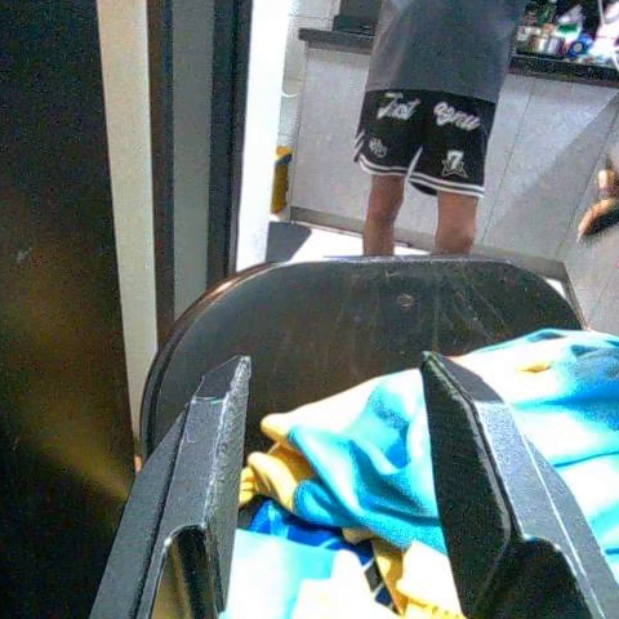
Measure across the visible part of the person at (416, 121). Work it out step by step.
Real size ~ 27.8 cm
Endpoints: (361, 109), (489, 137)
Size in the image = sqrt((489 - 361)**2 + (137 - 109)**2) = 131 px
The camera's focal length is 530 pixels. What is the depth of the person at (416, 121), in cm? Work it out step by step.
Depth = focal length * real size / size in the image = 530 * 27.8 / 131 = 112.5 cm
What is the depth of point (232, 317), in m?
0.394
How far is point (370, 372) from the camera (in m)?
0.429
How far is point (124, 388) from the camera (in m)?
0.314
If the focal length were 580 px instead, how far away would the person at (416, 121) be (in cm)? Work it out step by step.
Depth = focal length * real size / size in the image = 580 * 27.8 / 131 = 123.1 cm
